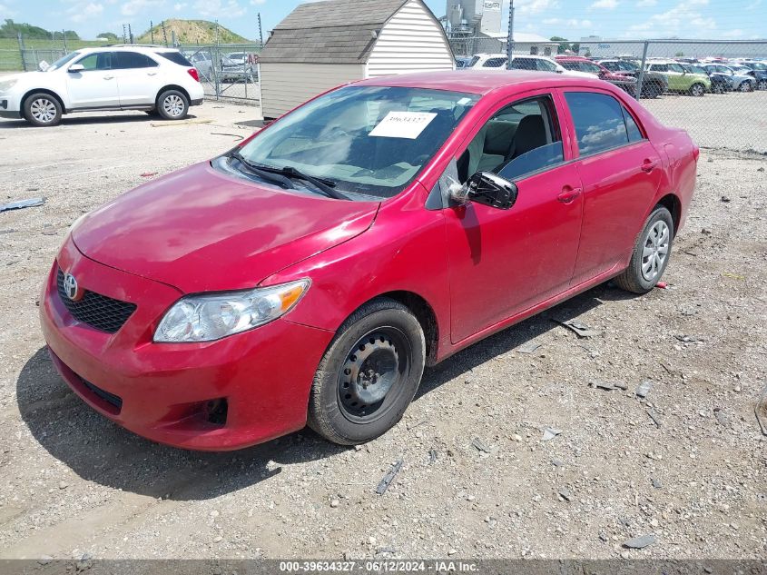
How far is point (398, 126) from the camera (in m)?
3.570
